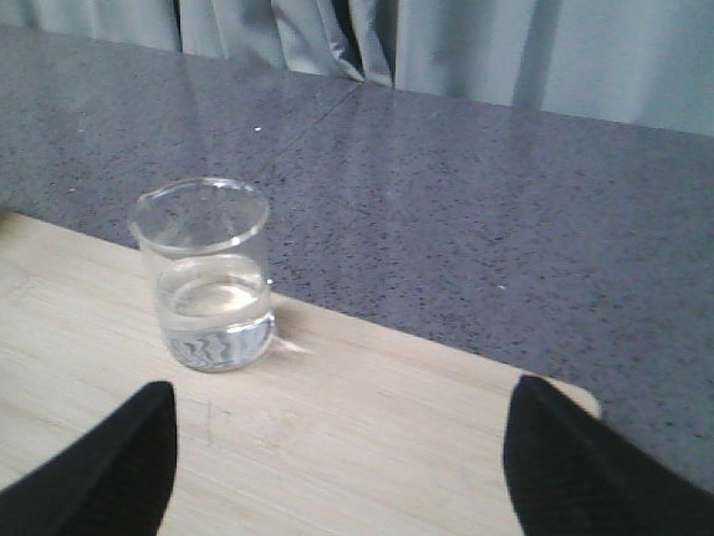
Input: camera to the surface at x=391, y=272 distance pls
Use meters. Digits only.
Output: 0.323
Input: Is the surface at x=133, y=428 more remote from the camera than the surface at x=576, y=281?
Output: nope
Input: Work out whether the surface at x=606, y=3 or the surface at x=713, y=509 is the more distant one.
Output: surface at x=606, y=3
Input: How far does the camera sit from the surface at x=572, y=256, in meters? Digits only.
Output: 0.340
